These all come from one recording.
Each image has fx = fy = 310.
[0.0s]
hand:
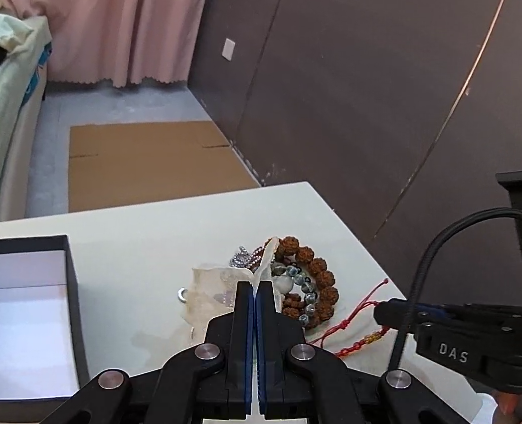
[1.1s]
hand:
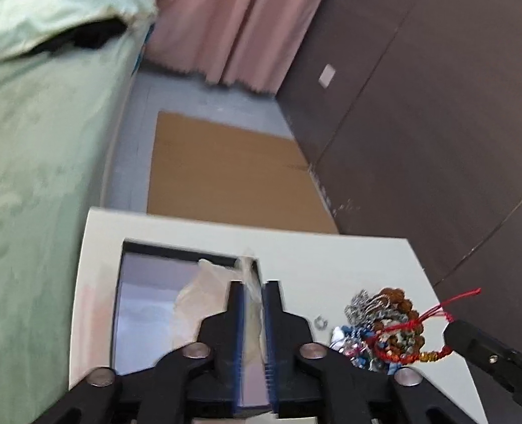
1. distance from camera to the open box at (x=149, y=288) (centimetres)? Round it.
24
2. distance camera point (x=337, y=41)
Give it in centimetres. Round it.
122
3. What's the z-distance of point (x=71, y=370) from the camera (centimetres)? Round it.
17
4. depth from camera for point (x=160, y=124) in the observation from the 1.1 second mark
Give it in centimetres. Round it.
116
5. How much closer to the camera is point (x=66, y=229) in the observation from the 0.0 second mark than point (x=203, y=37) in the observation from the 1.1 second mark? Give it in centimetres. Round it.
109
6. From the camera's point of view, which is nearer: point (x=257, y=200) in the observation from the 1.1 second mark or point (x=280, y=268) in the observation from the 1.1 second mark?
point (x=280, y=268) in the observation from the 1.1 second mark
